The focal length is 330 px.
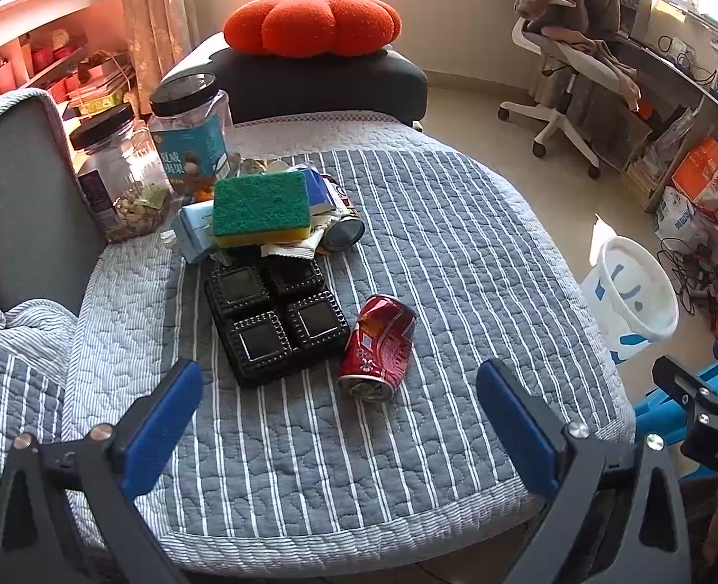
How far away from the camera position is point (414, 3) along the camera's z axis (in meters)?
1.095

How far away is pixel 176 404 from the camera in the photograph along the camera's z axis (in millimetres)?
87

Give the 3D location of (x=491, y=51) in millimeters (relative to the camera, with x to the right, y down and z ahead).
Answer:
(754, -1287, 1308)

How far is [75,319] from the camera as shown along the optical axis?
26.0cm

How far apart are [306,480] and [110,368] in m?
0.226

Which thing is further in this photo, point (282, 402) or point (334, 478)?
point (282, 402)

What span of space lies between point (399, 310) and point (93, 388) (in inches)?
12.41

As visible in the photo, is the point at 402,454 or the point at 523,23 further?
the point at 523,23

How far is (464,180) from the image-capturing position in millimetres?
480

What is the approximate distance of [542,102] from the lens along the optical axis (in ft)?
4.551

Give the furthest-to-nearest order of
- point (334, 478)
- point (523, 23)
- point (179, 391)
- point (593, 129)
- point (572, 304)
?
point (593, 129) > point (523, 23) > point (572, 304) > point (334, 478) > point (179, 391)

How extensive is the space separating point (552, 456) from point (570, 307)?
373mm

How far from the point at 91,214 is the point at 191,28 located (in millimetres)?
1177

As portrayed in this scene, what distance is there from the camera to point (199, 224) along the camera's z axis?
10.57 inches

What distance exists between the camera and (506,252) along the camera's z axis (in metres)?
0.400

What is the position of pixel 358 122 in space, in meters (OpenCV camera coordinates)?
(0.003, -0.314, 0.549)

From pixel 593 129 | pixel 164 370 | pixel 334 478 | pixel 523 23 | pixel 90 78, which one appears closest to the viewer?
pixel 334 478

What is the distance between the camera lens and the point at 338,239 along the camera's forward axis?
1.194ft

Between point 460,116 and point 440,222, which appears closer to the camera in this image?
point 440,222

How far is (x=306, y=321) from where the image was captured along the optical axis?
0.276m

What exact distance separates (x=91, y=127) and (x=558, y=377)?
592mm

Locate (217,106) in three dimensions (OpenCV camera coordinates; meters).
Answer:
(-0.176, -0.232, 0.333)

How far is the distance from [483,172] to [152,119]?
1.683ft
